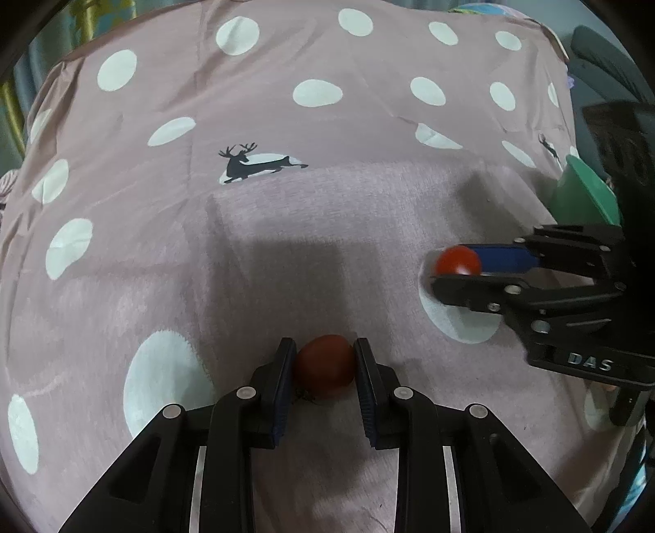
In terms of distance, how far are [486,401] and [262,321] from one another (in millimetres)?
137

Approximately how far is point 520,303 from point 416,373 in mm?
67

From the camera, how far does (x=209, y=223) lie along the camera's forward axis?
12.9 centimetres

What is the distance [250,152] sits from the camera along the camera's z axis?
8.27 inches

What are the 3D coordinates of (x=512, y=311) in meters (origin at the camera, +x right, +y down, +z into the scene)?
(0.081, 0.014, 0.087)

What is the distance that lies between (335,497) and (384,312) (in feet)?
0.345

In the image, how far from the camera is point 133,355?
0.348ft

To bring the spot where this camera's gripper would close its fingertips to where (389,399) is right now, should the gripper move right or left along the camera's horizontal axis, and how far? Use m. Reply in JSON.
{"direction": "right", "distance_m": 0.022}

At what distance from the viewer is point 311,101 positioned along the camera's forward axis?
0.272m

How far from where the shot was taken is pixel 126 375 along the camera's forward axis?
10.2cm

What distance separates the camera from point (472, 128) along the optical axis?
29.1 centimetres

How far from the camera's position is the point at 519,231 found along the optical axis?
168mm

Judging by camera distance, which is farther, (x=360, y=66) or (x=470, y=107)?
(x=470, y=107)

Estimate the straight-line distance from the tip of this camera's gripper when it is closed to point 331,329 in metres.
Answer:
0.009

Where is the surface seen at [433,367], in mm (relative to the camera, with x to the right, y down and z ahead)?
(61, 49, 126)

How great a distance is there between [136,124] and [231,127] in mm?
163

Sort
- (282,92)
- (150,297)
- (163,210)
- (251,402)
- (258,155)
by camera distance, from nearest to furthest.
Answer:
(251,402)
(150,297)
(163,210)
(258,155)
(282,92)

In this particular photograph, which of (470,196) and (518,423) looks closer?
(518,423)

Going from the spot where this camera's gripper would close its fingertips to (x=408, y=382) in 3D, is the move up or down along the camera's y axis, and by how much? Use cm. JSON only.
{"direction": "down", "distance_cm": 2.0}

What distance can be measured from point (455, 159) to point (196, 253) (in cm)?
21.5

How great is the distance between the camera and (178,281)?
11.7 centimetres

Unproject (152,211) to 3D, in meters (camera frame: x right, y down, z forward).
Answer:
(-0.141, -0.056, 0.166)

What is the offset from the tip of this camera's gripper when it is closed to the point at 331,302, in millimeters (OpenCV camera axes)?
(4, -22, 9)

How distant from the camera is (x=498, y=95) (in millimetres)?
317

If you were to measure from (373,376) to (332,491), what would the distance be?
67mm

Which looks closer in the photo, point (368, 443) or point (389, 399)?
point (389, 399)

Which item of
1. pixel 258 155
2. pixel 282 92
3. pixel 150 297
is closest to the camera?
pixel 150 297
